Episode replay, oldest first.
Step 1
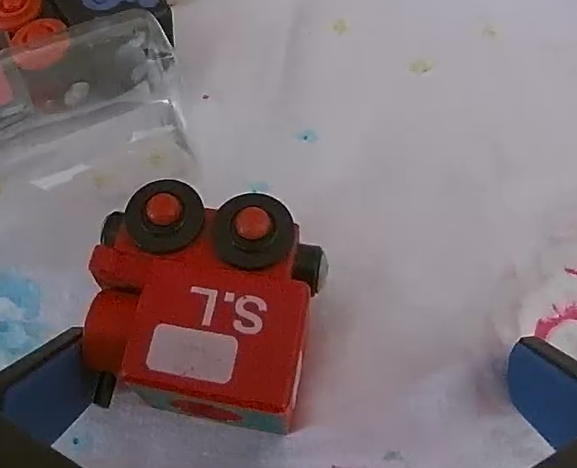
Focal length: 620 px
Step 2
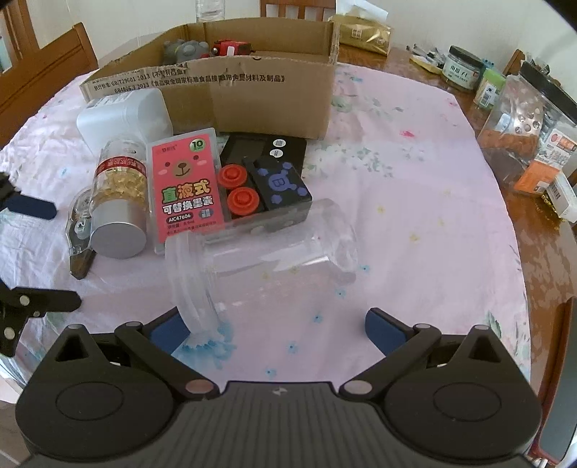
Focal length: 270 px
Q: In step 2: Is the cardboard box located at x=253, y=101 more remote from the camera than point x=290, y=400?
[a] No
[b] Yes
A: b
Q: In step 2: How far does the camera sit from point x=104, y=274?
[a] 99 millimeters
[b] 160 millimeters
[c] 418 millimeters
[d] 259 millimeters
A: b
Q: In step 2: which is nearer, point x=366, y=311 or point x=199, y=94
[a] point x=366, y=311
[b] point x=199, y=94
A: a
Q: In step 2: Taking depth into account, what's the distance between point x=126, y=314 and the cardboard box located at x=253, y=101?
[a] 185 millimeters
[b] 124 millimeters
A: a
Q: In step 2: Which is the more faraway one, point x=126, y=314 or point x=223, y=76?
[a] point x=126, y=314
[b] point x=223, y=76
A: b
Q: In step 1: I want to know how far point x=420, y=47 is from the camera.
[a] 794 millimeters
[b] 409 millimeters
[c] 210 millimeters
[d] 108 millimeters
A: c
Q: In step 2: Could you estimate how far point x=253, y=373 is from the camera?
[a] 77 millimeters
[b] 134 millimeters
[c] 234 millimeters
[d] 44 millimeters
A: b
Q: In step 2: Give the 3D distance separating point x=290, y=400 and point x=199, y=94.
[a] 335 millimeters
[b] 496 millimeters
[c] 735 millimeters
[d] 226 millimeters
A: d
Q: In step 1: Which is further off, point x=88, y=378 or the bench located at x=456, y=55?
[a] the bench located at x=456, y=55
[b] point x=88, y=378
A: a
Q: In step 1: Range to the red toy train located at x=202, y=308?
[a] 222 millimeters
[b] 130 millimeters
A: b
